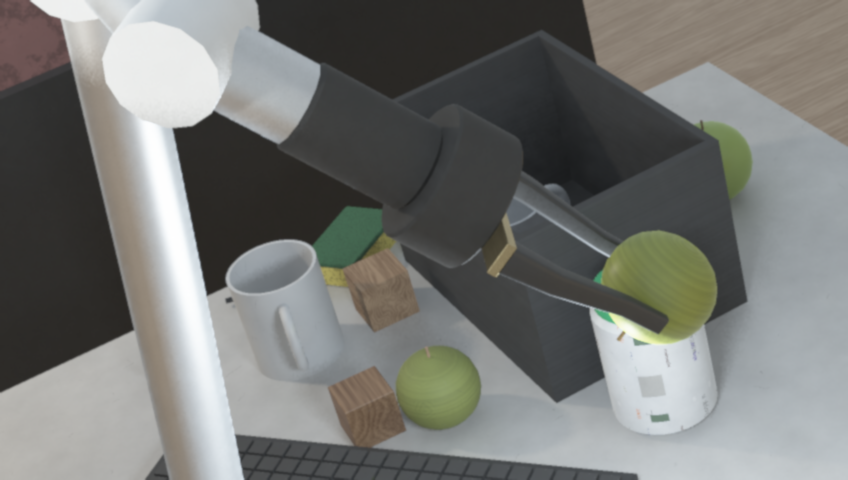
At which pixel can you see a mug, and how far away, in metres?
[288, 315], 1.609 metres

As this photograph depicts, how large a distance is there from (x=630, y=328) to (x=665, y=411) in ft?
1.43

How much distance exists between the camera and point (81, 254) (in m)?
2.10

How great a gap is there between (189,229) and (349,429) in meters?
0.48

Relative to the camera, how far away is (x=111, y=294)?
2139 millimetres

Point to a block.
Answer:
(367,408)

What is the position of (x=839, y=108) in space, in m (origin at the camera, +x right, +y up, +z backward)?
(0.701, 0.222, -3.059)

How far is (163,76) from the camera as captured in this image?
3.052ft

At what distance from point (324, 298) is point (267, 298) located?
0.202ft

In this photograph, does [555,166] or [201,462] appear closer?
[201,462]

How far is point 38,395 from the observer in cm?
175.3

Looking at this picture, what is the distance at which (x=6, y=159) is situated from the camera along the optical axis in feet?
6.60

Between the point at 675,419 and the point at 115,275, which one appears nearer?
the point at 675,419

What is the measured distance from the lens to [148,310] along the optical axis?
3.689 ft

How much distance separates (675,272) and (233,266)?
718 millimetres

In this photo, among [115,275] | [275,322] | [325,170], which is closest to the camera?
[325,170]

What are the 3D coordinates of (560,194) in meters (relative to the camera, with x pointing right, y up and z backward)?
(0.128, 0.043, -1.695)

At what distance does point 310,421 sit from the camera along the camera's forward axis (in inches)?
63.58

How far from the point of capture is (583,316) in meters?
1.53
